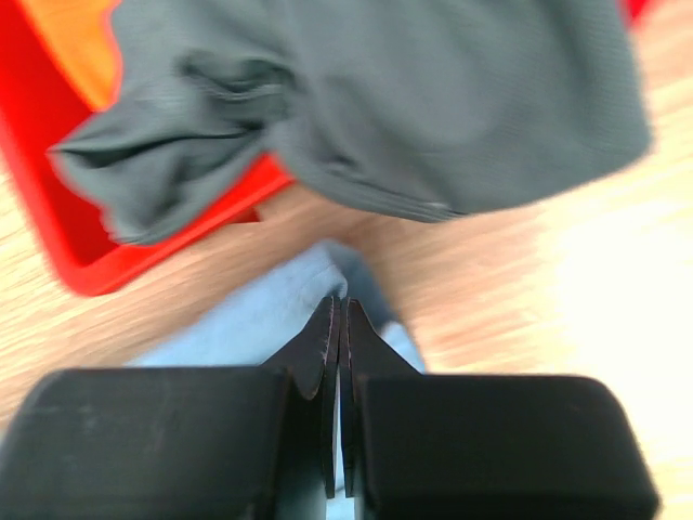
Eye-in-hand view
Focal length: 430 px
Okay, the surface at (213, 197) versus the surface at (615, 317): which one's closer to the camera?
the surface at (213, 197)
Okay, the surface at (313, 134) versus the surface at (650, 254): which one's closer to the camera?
the surface at (313, 134)
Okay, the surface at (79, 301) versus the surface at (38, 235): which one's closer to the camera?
the surface at (38, 235)
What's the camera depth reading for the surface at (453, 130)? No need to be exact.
5 inches
